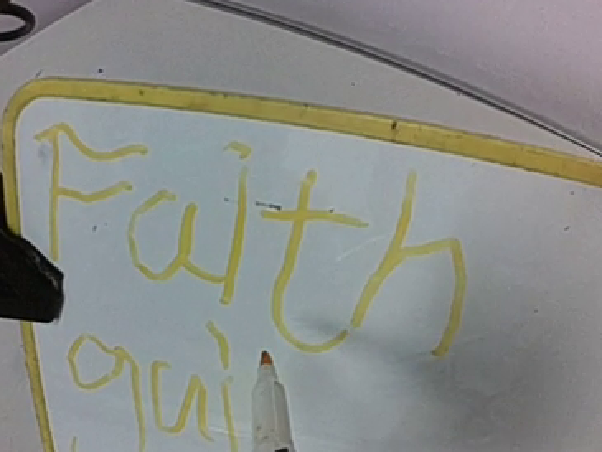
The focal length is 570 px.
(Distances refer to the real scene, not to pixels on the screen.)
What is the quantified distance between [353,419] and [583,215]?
3.85 inches

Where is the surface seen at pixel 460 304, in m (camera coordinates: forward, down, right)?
(0.158, 0.022, 0.046)

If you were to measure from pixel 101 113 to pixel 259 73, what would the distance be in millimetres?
384

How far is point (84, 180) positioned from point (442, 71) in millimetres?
465

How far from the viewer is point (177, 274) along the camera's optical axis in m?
0.18

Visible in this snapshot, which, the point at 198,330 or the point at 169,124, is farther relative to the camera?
the point at 198,330

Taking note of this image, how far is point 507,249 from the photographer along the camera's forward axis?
0.15 meters

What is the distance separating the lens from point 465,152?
0.469ft

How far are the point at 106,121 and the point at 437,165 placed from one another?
99 millimetres

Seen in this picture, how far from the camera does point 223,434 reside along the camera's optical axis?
19.7 centimetres

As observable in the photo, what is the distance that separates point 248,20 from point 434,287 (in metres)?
0.52

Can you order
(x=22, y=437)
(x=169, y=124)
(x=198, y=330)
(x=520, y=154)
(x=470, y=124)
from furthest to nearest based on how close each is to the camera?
1. (x=470, y=124)
2. (x=22, y=437)
3. (x=198, y=330)
4. (x=169, y=124)
5. (x=520, y=154)

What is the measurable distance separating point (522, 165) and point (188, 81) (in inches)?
17.24

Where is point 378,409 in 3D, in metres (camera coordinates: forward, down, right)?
(0.177, 0.059, 0.026)

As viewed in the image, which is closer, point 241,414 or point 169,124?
point 169,124

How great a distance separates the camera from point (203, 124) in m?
0.16

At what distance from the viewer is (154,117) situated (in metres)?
0.16

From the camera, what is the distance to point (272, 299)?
17.3 cm

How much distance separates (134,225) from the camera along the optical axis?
0.579ft

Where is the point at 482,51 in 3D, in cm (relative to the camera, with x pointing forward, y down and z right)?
(51.6, -17.0, 17.5)

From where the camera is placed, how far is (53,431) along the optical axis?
223 millimetres

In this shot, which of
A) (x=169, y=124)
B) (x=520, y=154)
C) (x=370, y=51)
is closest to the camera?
(x=520, y=154)

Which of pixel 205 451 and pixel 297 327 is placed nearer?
pixel 297 327
